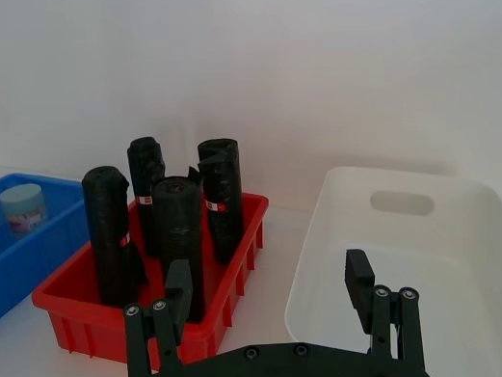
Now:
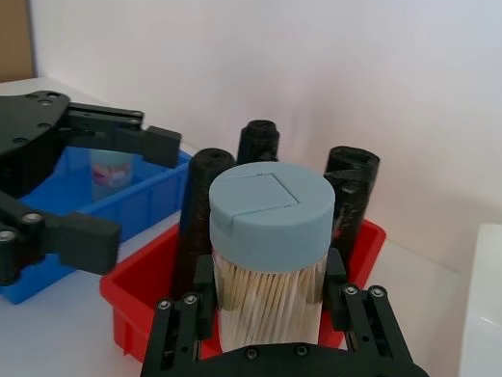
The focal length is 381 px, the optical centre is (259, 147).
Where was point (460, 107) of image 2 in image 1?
[298, 88]
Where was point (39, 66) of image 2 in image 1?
out of view
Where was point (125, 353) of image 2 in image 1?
[71, 350]
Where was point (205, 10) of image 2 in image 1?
[80, 59]
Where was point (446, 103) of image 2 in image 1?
[288, 88]
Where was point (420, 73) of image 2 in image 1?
[262, 70]
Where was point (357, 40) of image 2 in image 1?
[209, 55]
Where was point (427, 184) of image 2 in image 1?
[296, 154]
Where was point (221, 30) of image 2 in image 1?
[99, 73]
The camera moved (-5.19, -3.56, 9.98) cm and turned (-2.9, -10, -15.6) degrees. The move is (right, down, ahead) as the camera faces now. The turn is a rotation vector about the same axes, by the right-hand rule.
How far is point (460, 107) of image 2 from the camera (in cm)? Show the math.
Match in image 1: (298, 88)
Lens distortion: small
With the camera's turn undone = (298, 88) rotated by (2.9, 10, 15.6) degrees = (385, 88)
Disparity in x = 385 - 460 = -75 px
Pixels from centre = 385 - 259 = 126 px
Depth = (focal length × move right - pixels from centre × move ahead) / disparity = (381 × (-5.19) - 126 × 9.98) / (-75) = (-1977.39 - 1257.48) / (-75) = -3234.87 / (-75) = 43.1 cm
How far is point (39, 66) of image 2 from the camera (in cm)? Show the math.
Match in image 1: out of view, so can't triangulate
Estimated depth ≈ 81.2 cm
